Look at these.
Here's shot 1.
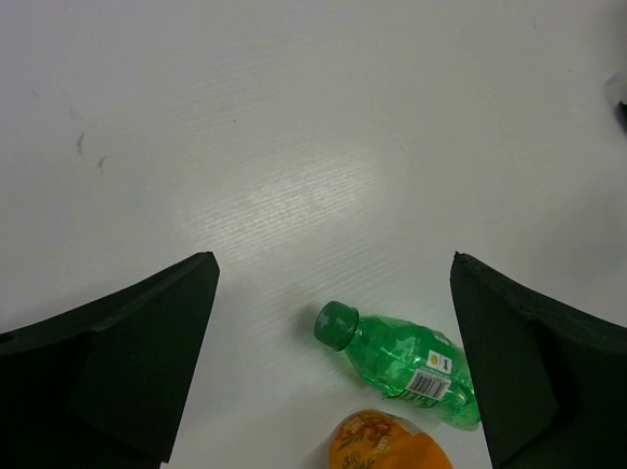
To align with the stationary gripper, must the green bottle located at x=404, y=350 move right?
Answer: Nope
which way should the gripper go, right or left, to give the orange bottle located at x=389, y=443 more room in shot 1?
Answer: left
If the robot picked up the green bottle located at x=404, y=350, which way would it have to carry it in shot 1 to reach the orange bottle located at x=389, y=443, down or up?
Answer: down
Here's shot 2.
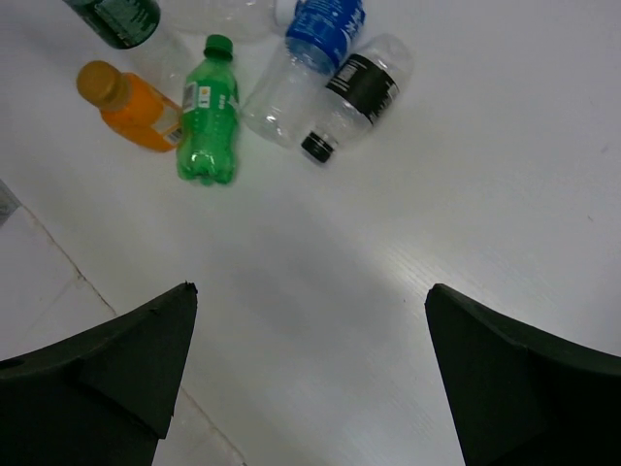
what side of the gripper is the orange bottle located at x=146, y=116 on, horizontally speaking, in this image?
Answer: left
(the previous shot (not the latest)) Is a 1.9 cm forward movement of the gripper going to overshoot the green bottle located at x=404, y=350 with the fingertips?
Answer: Nope
